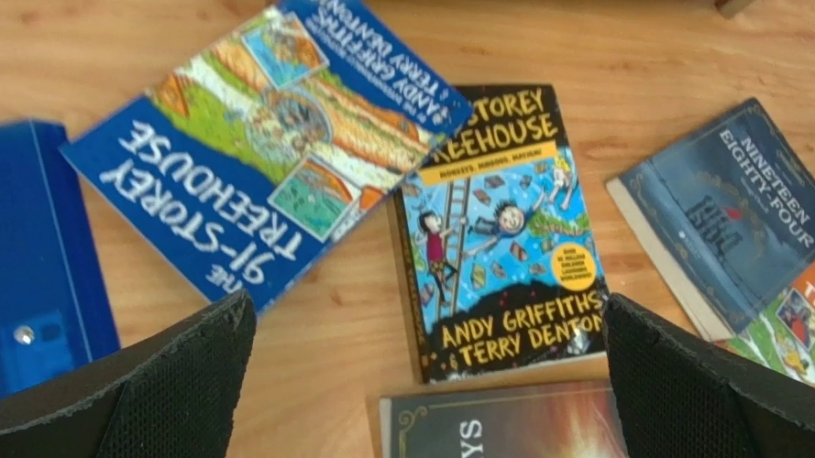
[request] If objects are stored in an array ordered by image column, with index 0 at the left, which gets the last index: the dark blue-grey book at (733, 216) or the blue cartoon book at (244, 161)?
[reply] The dark blue-grey book
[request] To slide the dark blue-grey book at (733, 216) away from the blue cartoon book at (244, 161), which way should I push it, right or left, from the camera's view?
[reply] Right
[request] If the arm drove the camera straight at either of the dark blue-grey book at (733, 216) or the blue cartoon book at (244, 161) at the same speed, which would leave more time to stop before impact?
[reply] The dark blue-grey book
